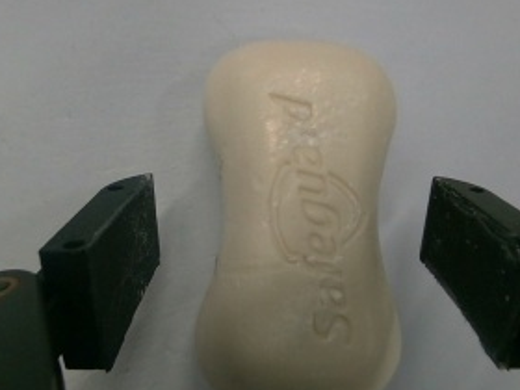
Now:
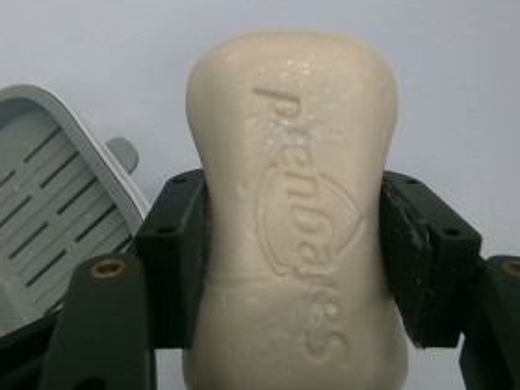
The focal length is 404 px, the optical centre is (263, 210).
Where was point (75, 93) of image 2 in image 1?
out of view
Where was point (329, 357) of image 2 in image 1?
moved
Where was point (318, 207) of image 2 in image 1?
moved
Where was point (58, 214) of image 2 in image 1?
out of view
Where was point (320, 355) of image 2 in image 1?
moved
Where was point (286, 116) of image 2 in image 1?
moved
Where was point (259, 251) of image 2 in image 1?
moved
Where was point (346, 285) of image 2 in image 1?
moved
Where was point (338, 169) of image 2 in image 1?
moved
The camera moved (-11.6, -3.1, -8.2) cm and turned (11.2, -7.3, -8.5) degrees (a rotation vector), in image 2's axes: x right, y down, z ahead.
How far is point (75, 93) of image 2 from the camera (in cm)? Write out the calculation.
Same point in image 1: out of view, so can't triangulate
Depth by eye ≈ 24.0 cm
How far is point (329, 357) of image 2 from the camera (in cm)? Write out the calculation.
Same point in image 1: it moved, so can't triangulate
Depth by eye ≈ 7.5 cm
